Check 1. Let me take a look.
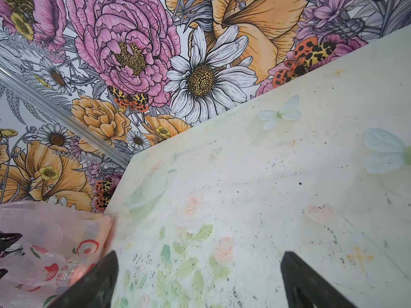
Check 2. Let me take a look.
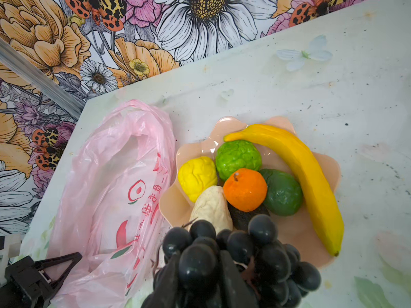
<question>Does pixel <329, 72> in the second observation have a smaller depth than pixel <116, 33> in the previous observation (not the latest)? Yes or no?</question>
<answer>Yes.</answer>
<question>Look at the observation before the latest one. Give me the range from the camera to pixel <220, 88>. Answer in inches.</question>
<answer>22.4 inches.</answer>
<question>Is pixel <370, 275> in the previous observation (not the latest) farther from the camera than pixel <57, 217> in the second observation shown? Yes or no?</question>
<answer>No.</answer>
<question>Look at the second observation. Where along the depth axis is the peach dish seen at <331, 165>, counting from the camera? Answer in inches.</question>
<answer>8.7 inches.</answer>
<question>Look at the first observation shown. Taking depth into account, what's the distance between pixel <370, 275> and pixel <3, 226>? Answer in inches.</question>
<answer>29.6 inches.</answer>
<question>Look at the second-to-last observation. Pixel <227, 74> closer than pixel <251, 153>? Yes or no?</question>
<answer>No.</answer>
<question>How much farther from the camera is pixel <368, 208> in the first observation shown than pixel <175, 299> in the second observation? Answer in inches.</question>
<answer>7.0 inches.</answer>
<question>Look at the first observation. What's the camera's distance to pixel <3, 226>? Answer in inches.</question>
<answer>16.6 inches.</answer>
